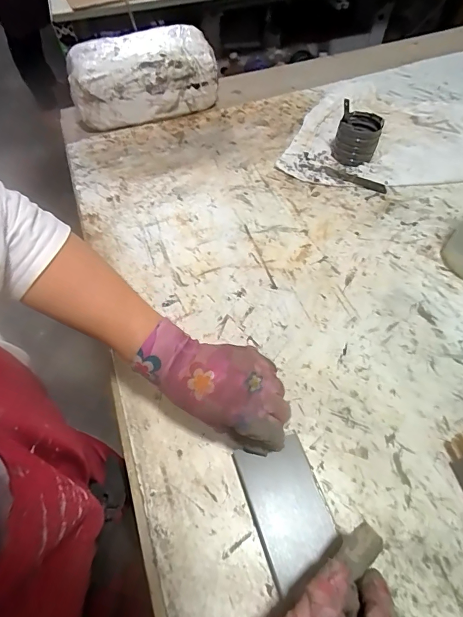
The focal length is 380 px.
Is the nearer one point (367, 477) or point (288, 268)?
point (367, 477)

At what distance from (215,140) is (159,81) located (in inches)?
5.35

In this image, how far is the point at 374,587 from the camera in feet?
0.911

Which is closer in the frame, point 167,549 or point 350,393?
point 167,549

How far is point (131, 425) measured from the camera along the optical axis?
1.302ft

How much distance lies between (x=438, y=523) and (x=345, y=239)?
0.349m

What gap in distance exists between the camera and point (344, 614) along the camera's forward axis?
286 mm

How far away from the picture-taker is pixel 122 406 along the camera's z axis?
1.341 feet

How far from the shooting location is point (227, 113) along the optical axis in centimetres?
71.2

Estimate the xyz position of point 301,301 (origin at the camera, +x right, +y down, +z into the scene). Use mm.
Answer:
(89, -9, 477)

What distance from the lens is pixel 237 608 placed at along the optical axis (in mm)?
313

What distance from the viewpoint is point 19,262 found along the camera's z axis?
0.316 metres

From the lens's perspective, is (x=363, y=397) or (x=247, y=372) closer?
(x=247, y=372)

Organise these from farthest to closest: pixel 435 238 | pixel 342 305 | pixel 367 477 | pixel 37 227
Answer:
pixel 435 238
pixel 342 305
pixel 367 477
pixel 37 227

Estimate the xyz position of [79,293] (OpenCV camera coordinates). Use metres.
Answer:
(-0.133, -0.013, 0.330)

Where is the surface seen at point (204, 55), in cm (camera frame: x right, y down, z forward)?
(-4.7, -43.6, 65.0)

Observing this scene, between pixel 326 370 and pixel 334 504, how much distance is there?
135 millimetres

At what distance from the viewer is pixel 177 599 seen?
31.8 cm

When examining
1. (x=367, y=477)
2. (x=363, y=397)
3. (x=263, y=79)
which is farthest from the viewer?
(x=263, y=79)

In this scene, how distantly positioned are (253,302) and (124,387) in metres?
0.183

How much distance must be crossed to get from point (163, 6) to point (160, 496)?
1.386 metres

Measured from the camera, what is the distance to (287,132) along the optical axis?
67.3 centimetres

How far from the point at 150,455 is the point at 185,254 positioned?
0.265 m
